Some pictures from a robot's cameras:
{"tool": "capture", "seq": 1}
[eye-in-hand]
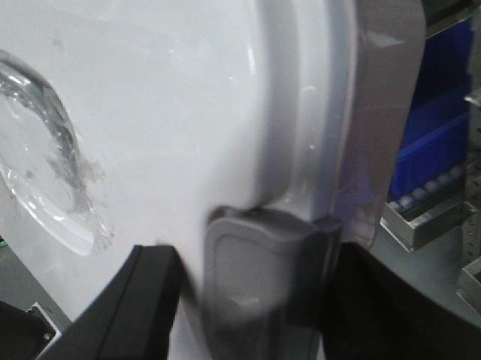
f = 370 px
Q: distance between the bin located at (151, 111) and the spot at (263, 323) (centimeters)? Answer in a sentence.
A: From the bin located at (151, 111) to the spot at (263, 323) it is 6 cm.
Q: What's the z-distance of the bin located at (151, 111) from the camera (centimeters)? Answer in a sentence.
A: From where the picture was taken, the bin located at (151, 111) is about 10 cm away.
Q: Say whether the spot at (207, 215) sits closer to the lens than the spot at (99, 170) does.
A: Yes.
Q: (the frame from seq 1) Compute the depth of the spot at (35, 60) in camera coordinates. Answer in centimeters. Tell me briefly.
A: The scene depth at the spot at (35, 60) is 13 cm.
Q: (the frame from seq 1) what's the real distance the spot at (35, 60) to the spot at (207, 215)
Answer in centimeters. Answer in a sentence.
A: As the crow flies, the spot at (35, 60) to the spot at (207, 215) is 8 cm.
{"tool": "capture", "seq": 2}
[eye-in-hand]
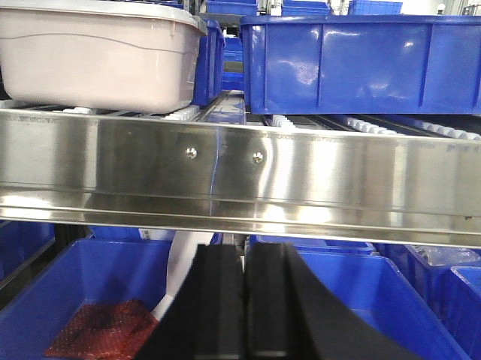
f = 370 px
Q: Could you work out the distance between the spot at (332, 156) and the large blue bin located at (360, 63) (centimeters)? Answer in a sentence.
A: A string stretched from the spot at (332, 156) to the large blue bin located at (360, 63) would measure 41 cm.
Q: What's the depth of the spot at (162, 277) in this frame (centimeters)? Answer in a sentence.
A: From where the picture was taken, the spot at (162, 277) is about 100 cm away.
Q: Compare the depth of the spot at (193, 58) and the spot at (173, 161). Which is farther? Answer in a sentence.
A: Ranking the spot at (193, 58) and the spot at (173, 161) by depth, the farther comes out as the spot at (193, 58).
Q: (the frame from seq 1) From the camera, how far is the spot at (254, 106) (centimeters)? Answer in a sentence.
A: The camera's distance to the spot at (254, 106) comes out to 8 cm.
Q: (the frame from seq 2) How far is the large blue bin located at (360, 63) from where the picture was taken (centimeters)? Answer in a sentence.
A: The large blue bin located at (360, 63) is at a depth of 66 cm.
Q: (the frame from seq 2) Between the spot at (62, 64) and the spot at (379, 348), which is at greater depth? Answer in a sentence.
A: Of the spot at (62, 64) and the spot at (379, 348), the one with the larger depth is the spot at (62, 64).
